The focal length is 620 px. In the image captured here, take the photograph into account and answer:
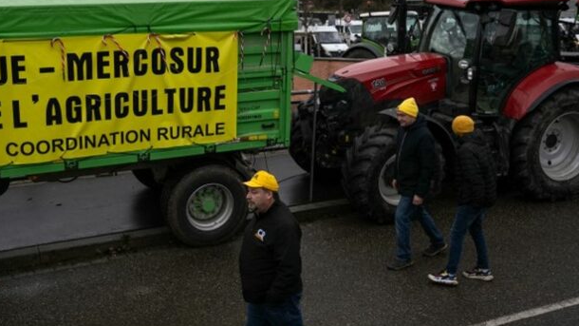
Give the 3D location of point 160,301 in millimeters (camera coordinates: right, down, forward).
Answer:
(-1252, 1344, 6009)

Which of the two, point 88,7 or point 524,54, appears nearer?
point 88,7

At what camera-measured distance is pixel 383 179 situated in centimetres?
799

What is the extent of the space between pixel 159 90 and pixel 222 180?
131cm

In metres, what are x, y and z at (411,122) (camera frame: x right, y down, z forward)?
(1.25, -0.42, 6.45)

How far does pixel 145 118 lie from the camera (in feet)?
22.2

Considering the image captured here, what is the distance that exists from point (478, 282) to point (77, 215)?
199 inches

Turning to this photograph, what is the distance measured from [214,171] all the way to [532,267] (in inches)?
145

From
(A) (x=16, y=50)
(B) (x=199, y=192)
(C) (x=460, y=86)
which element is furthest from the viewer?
(C) (x=460, y=86)

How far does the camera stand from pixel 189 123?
7013 millimetres

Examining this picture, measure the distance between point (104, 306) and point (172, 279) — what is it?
812 millimetres

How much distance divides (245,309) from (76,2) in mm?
3544

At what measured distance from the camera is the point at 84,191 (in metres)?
9.17

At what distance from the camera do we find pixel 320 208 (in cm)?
847

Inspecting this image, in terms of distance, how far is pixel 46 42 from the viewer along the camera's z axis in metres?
6.11

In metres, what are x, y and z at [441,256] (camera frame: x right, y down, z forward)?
(1.72, 1.05, 7.17)

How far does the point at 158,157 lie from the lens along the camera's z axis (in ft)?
22.8

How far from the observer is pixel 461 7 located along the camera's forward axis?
8418 mm

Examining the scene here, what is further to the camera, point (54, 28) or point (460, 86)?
point (460, 86)

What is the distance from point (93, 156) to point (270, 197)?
3.17m

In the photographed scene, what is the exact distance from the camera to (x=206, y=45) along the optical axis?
6.88 meters

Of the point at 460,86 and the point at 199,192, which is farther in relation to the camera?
the point at 460,86

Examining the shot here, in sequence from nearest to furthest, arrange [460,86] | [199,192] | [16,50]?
[16,50], [199,192], [460,86]
